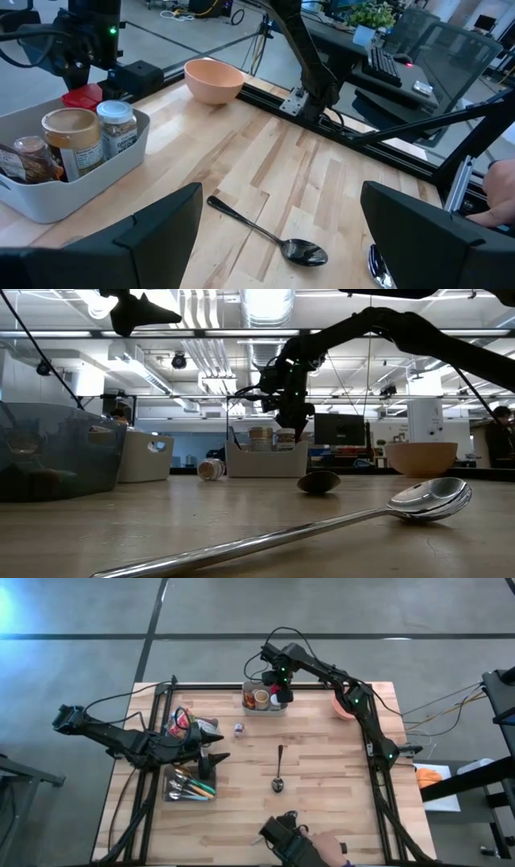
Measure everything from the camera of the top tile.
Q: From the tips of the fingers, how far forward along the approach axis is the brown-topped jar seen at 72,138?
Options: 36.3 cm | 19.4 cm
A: 19.4 cm
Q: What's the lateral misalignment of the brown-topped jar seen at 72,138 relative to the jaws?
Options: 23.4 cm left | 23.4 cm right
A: 23.4 cm left
